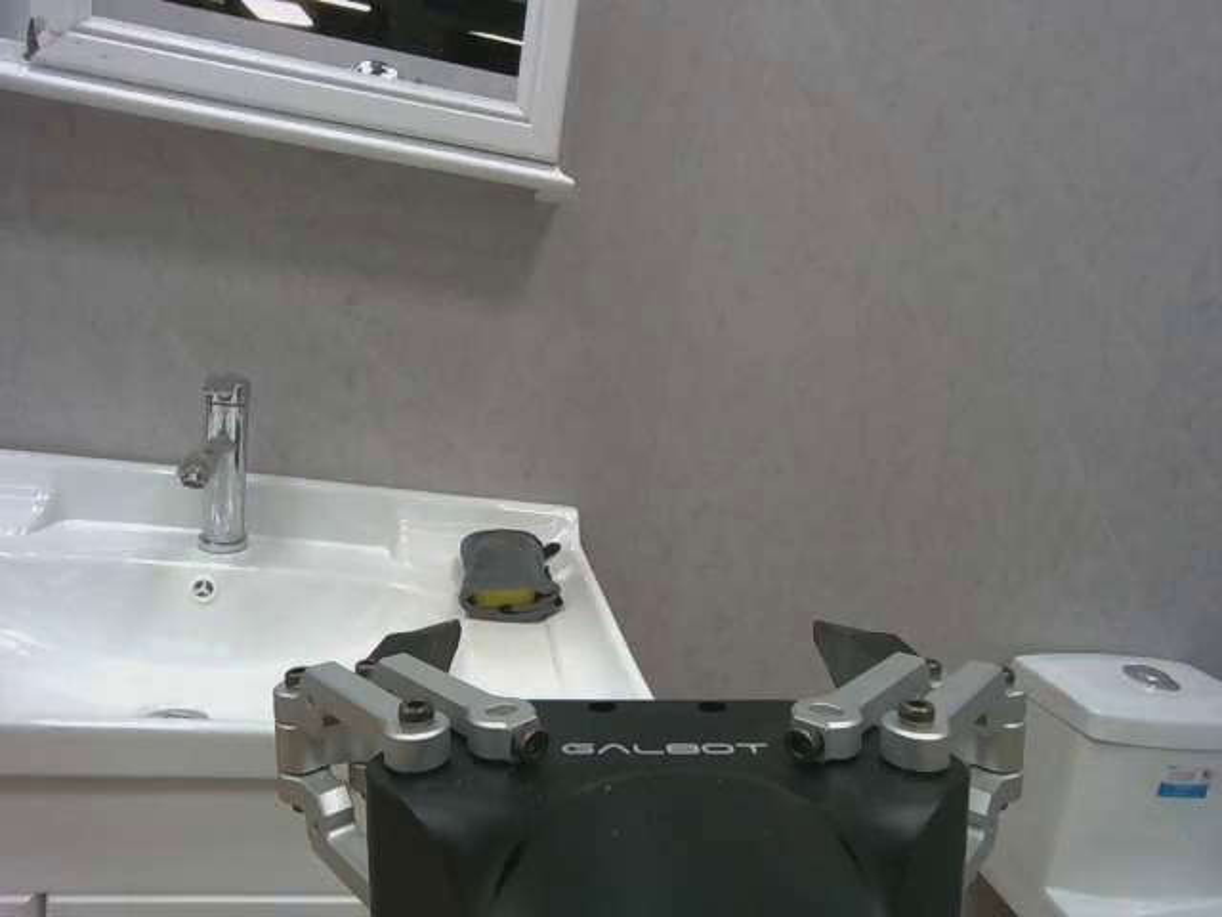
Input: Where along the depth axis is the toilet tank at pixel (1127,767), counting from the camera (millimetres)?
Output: It's roughly 981 millimetres from the lens.
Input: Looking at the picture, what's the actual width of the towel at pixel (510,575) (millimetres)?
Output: Best guess: 92 millimetres.
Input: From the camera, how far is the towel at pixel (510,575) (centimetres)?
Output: Approximately 76.6 centimetres.
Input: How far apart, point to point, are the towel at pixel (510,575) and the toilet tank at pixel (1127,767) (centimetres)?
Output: Somewhere around 86.9 centimetres.
